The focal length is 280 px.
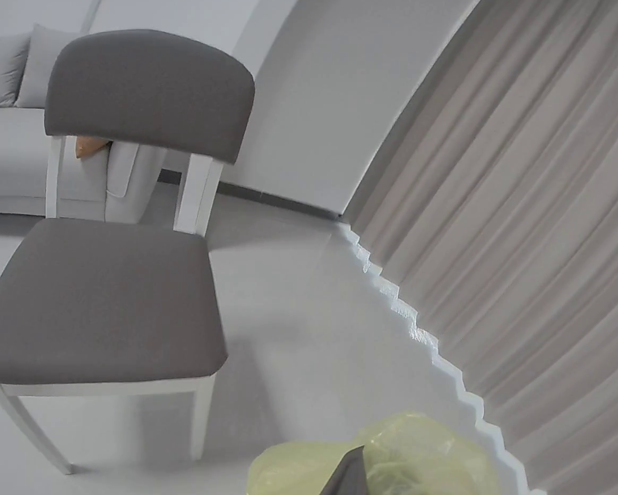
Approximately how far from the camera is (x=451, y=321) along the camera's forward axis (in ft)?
4.27

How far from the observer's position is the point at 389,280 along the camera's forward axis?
5.631ft

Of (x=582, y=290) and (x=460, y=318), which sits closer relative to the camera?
(x=582, y=290)

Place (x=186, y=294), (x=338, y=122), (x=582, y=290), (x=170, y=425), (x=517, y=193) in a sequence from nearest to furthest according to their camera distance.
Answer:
1. (x=186, y=294)
2. (x=170, y=425)
3. (x=582, y=290)
4. (x=517, y=193)
5. (x=338, y=122)

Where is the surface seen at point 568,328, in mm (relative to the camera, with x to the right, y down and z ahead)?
(1069, 287, 789)

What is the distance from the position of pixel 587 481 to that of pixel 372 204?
2054mm

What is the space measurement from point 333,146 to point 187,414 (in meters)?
1.82

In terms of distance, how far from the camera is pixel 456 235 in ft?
4.44

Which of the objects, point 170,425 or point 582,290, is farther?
point 582,290

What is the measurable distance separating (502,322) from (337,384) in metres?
0.83

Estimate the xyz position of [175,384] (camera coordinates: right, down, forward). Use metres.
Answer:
(-0.213, 0.197, 0.375)

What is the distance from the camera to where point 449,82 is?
1.57m

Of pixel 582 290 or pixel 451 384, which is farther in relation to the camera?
pixel 451 384

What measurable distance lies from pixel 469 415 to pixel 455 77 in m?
2.01

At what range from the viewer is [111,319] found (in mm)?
351

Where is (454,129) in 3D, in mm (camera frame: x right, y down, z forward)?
(823, -740, 1471)

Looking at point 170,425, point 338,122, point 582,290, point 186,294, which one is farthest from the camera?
point 338,122

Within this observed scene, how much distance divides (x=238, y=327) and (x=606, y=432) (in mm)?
1502

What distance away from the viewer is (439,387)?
108.5 cm

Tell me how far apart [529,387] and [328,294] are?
3.478 feet

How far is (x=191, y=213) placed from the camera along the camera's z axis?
1.19m

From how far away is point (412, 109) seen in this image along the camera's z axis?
1836 mm

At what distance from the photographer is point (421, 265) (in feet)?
4.98
